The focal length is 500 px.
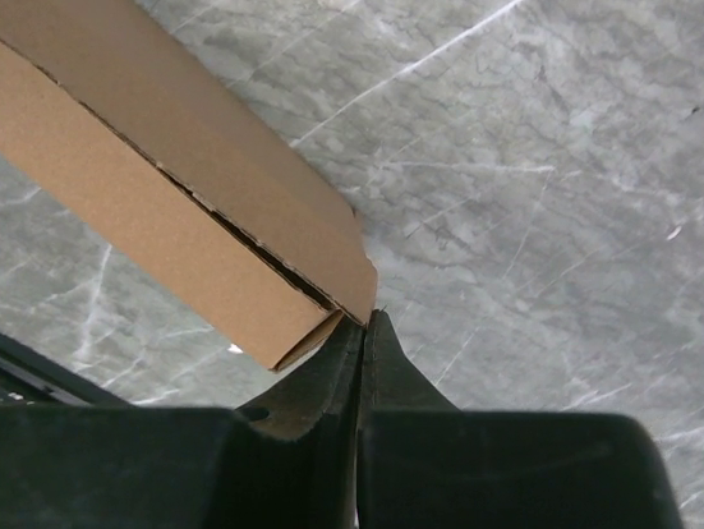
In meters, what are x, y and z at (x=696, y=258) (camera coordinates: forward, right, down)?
(0.279, 0.201, -0.003)

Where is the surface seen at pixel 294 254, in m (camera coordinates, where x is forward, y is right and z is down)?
(0.135, -0.015, -0.003)

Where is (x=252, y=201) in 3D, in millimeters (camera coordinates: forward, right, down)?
(137, -27, -17)

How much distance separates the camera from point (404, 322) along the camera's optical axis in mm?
298

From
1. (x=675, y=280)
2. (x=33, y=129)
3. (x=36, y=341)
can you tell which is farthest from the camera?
(x=36, y=341)

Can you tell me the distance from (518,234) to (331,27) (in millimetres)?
147

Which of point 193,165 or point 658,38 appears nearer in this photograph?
point 193,165

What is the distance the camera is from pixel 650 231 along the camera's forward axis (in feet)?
0.902

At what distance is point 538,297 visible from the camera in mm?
290

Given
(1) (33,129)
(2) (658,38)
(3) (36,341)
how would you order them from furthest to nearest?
(3) (36,341) > (2) (658,38) > (1) (33,129)

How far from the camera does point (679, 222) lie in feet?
0.894

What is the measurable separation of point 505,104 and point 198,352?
0.739 feet

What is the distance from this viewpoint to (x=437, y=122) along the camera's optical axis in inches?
10.23

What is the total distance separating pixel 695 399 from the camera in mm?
310

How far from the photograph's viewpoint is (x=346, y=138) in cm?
26.4

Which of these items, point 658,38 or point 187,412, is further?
point 658,38

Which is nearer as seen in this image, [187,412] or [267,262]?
[187,412]

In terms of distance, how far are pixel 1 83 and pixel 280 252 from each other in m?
0.077

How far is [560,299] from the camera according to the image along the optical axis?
290mm

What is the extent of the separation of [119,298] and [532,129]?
0.821ft

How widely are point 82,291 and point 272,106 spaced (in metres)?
0.155

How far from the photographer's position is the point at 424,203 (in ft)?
0.900

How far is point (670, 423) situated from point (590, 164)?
0.186 metres
